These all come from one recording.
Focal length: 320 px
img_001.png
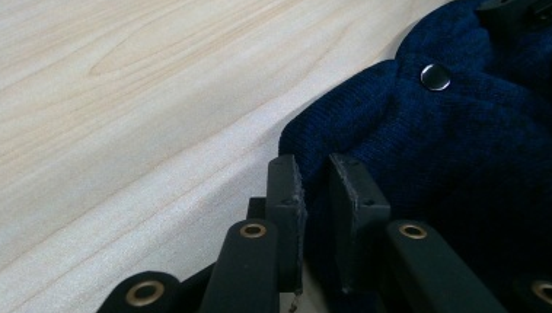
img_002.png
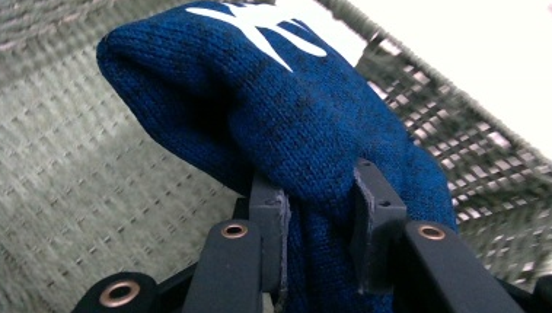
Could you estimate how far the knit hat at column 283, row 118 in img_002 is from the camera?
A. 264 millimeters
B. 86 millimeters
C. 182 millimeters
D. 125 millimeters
B

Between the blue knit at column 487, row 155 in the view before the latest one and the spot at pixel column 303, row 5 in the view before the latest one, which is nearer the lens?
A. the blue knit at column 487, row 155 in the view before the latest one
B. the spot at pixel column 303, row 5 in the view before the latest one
A

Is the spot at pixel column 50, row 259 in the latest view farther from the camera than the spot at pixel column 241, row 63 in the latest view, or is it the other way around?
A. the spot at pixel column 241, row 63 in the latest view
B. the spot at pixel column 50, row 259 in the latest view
B

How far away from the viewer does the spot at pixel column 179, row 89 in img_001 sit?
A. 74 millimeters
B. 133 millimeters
B

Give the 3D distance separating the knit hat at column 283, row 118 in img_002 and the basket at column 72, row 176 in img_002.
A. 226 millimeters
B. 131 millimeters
A

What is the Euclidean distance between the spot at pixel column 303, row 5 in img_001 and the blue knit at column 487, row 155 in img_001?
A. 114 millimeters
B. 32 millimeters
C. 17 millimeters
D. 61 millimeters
A

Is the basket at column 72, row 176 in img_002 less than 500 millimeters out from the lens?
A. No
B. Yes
B

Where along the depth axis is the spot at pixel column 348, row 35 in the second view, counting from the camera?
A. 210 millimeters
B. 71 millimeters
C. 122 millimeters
A

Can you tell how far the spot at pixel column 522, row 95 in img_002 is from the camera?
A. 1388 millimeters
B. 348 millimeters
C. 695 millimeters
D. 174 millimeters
B

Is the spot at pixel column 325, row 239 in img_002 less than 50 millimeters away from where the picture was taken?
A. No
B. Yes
A

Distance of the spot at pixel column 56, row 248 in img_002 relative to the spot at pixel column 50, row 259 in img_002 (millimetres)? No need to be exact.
8 millimeters

